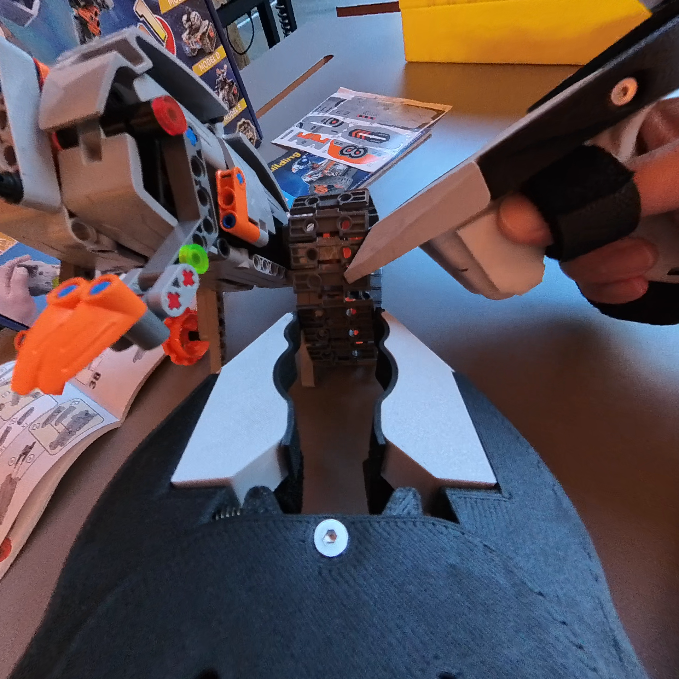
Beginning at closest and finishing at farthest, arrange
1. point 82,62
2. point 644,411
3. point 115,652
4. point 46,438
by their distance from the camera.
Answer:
point 115,652 < point 82,62 < point 644,411 < point 46,438

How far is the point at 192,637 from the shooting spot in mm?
40

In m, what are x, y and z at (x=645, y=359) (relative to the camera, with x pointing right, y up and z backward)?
(0.160, -0.011, -0.149)

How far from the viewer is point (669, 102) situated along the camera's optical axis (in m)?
0.100

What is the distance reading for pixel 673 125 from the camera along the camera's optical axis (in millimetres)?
98

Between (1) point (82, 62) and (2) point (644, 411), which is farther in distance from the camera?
(2) point (644, 411)

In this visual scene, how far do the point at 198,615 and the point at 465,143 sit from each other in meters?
0.352

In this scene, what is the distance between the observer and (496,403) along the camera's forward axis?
15.4 centimetres

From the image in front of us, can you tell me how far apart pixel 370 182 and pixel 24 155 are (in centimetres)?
25.4

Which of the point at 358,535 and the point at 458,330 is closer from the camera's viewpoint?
the point at 358,535

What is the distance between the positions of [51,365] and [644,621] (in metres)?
0.201

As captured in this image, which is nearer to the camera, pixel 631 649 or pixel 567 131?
pixel 631 649

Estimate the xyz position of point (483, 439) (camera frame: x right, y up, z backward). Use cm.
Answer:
(3.6, -2.5, -7.2)

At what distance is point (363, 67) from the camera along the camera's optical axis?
0.406 meters

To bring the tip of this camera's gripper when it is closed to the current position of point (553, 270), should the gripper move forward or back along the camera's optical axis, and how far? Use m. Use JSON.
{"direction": "forward", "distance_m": 0.033}

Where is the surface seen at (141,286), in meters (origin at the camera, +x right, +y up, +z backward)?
(-0.052, 0.014, -0.075)

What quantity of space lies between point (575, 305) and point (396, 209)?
0.445ft

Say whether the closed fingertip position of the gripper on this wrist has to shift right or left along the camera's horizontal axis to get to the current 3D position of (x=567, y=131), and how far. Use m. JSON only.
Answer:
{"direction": "right", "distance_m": 0.067}

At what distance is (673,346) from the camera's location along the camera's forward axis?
14.9 centimetres

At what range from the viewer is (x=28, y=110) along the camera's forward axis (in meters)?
0.069

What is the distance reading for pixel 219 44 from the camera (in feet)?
0.902

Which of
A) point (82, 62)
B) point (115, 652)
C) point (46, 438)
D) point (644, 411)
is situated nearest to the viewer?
point (115, 652)

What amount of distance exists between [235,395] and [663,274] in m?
0.173

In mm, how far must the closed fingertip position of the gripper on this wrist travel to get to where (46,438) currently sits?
204

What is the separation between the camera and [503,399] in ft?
0.506

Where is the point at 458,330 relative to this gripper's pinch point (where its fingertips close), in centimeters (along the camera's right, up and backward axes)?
(7.6, -0.8, -2.7)

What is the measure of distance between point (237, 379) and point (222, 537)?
48 mm
